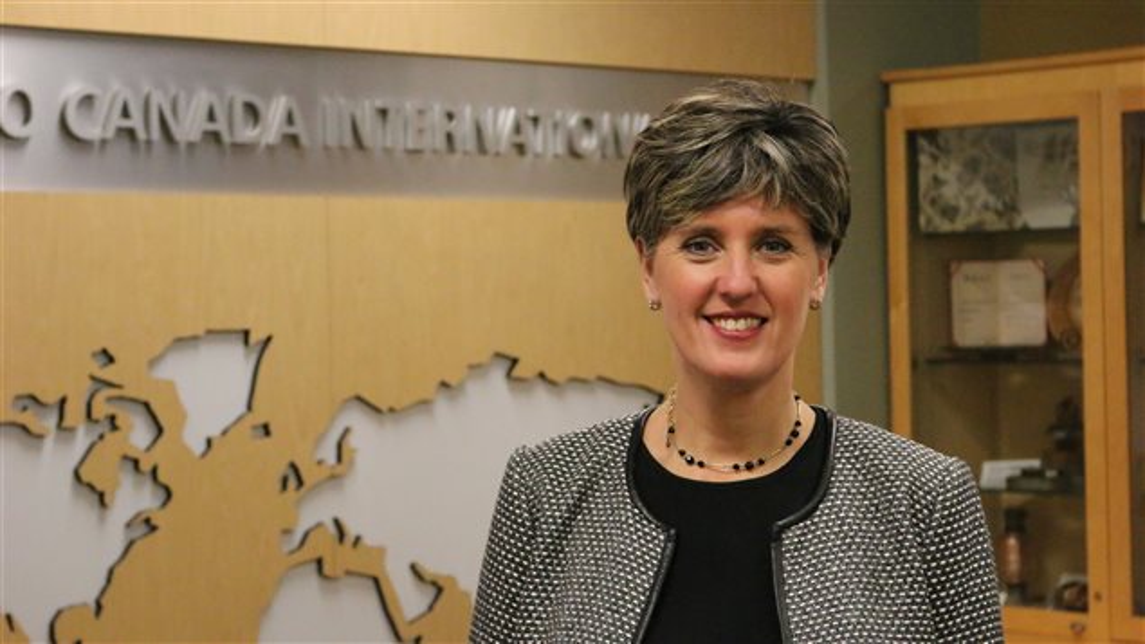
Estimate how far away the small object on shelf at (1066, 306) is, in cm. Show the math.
Edges: (1069, 257), (1071, 349)
Physical size ≈ 23.8 cm
Size in pixels = √((1071 - 1069)² + (349 - 257)²) = 92 px
Focal length ≈ 1730 px
Distance = focal length × physical size / size in pixels = 1730 × 23.8 / 92 = 447.5 cm
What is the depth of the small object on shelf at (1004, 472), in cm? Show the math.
Edges: (980, 470), (1041, 468)
Physical size ≈ 16.5 cm
Size in pixels = √((1041 - 980)² + (470 - 468)²) = 61 px
Distance = focal length × physical size / size in pixels = 1730 × 16.5 / 61 = 468.0 cm
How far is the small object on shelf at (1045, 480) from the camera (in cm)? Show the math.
Edges: (1007, 479), (1083, 482)
Physical size ≈ 19.9 cm
Size in pixels = √((1083 - 1007)² + (482 - 479)²) = 76 px
Distance = focal length × physical size / size in pixels = 1730 × 19.9 / 76 = 453.0 cm
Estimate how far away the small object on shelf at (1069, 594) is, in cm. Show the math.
Edges: (1069, 572), (1069, 611)
Physical size ≈ 9.9 cm
Size in pixels = 611 - 572 = 39 px
Distance = focal length × physical size / size in pixels = 1730 × 9.9 / 39 = 439.2 cm
